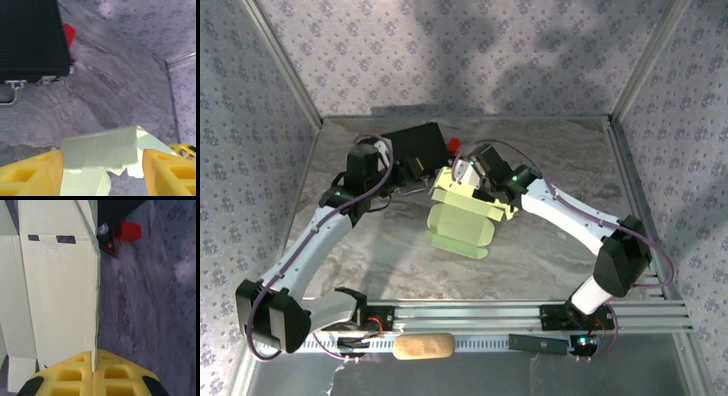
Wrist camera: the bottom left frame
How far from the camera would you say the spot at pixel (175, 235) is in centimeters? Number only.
45.3

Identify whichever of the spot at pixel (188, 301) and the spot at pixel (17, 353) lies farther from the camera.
spot at pixel (188, 301)

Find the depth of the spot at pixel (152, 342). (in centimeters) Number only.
41.6

